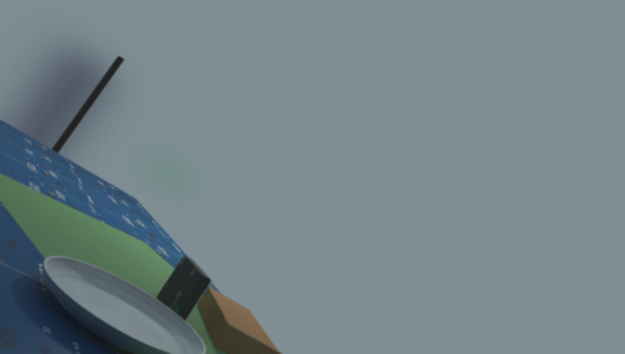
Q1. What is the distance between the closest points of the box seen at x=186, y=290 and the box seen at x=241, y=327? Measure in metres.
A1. approximately 0.04m

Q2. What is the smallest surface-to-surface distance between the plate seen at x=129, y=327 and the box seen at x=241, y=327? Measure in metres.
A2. approximately 0.07m

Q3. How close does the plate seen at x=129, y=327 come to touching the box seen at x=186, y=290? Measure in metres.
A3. approximately 0.04m

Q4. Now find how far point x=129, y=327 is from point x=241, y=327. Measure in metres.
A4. approximately 0.17m

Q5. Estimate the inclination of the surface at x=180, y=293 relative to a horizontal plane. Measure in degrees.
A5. approximately 90 deg

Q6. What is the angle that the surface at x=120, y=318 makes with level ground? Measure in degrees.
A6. approximately 0 deg

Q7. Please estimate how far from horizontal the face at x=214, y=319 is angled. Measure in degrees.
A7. approximately 90 deg

